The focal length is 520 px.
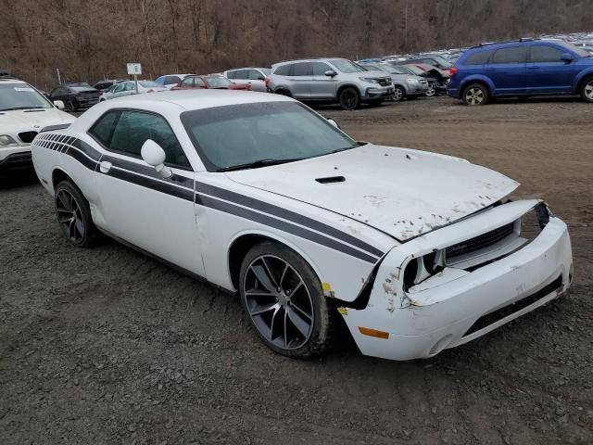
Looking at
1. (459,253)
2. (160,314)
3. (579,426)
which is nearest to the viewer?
(579,426)

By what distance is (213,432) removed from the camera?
2.62m

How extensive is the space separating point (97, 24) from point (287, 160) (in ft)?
159

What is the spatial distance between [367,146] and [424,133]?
262 inches

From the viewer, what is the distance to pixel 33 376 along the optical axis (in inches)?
124

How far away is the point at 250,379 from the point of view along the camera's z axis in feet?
9.92

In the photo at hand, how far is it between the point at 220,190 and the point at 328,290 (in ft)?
3.38

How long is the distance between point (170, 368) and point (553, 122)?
34.0 ft

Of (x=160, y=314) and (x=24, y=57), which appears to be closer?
(x=160, y=314)

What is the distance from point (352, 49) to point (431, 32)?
16473 millimetres

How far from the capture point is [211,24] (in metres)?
50.4

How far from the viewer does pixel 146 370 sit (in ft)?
10.3

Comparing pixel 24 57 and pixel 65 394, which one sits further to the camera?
pixel 24 57

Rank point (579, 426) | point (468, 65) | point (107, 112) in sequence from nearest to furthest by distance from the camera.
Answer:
point (579, 426)
point (107, 112)
point (468, 65)

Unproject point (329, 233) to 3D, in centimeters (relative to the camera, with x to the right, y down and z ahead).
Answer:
(17, 6, 275)

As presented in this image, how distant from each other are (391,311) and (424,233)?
448 mm

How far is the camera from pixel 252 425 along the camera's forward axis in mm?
2666

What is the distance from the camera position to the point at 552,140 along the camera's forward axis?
351 inches

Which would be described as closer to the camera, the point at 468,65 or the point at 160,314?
the point at 160,314

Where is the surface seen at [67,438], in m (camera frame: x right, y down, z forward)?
(-1.16, 1.09, 2.63)

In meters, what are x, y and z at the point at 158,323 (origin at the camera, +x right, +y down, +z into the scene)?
(-0.98, 0.72, 3.71)

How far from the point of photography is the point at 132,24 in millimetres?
47500

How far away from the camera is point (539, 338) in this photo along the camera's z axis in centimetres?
321
